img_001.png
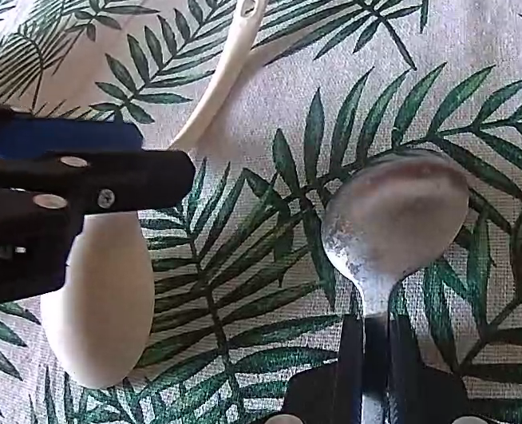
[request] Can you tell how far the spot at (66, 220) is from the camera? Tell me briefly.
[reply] Somewhere near 100 millimetres.
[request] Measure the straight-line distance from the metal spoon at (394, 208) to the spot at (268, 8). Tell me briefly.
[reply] Approximately 131 millimetres.
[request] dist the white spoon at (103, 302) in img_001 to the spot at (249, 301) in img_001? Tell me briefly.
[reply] Approximately 46 millimetres.
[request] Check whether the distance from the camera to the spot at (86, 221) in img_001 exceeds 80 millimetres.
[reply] Yes.
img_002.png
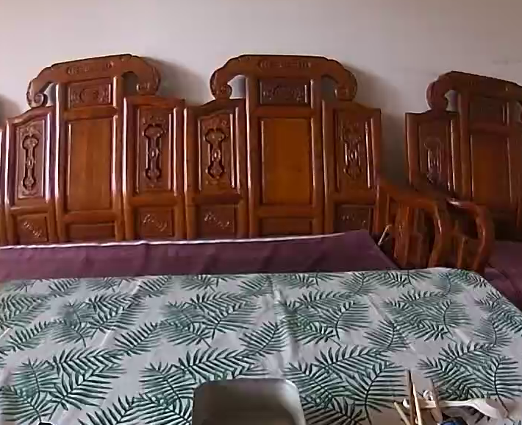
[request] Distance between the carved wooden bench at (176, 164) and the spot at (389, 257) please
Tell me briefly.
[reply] Straight line: 799 millimetres.
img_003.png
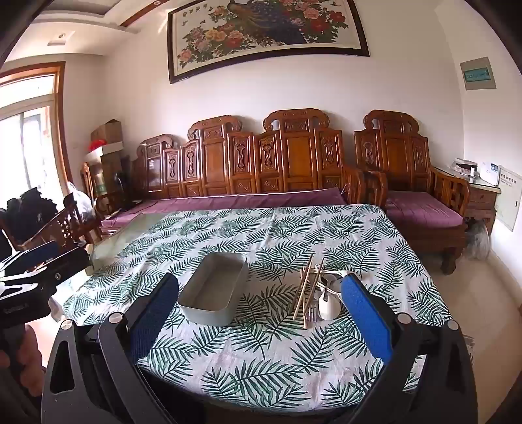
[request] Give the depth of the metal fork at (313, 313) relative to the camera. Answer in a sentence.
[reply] The metal fork at (313, 313) sits about 385 millimetres away.
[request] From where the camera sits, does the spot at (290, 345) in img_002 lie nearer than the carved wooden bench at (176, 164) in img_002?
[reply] Yes.
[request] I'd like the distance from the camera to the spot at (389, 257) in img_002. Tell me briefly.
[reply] Close to 1413 millimetres.
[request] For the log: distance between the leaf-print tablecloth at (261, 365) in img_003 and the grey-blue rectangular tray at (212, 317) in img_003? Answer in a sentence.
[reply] My estimate is 140 millimetres.
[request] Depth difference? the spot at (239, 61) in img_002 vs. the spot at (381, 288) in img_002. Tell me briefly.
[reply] Estimated 673 millimetres.
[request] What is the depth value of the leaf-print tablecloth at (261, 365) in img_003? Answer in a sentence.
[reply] That's 290 millimetres.
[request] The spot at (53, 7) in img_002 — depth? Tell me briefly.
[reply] 1522 millimetres.
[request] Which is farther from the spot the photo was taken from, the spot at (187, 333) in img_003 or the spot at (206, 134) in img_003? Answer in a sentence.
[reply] The spot at (206, 134) in img_003, it's more distant.
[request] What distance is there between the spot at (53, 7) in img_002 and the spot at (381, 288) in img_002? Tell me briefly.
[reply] 1565 millimetres
